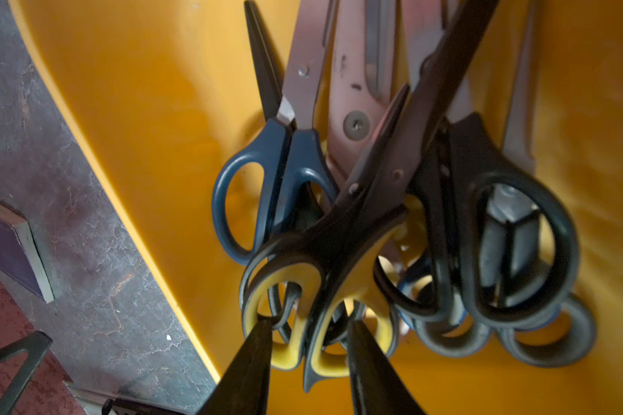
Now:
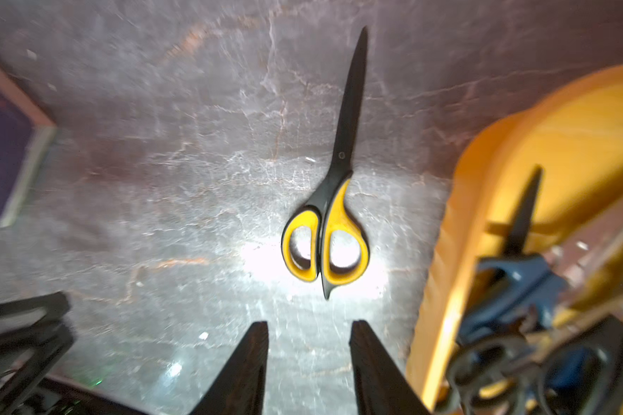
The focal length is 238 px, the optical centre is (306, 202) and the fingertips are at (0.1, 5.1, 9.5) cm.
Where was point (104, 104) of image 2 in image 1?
[29, 189]
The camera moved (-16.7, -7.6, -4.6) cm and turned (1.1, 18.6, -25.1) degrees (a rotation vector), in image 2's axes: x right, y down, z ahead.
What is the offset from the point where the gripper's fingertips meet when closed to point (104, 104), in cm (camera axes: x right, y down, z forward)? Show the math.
Same point in image 1: (29, 189)
Lens distortion: small
Without the rotation = (29, 189) rotated by (-1.1, -18.6, 25.1) degrees = (-205, -32)
Disparity in x = -205 - 104 = -309 px
Pixels from centre = -205 - 306 = -511 px
Depth = (focal length * move right - pixels from centre * move ahead) / disparity = (238 * (-16.7) - (-511) * (-4.6)) / (-309) = (-3974.6 - 2350.6) / (-309) = -6325.2 / (-309) = 20.5 cm
Right of the camera: about -17.4 cm
Down from the camera: about -8.0 cm
From the fingertips = (right, down, depth) - fingertips = (-17.4, -8.0, 20.5) - (0.1, 5.1, 9.5) = (-17.5, -13.1, 11.0) cm
Is that point where the fingertips would close? no
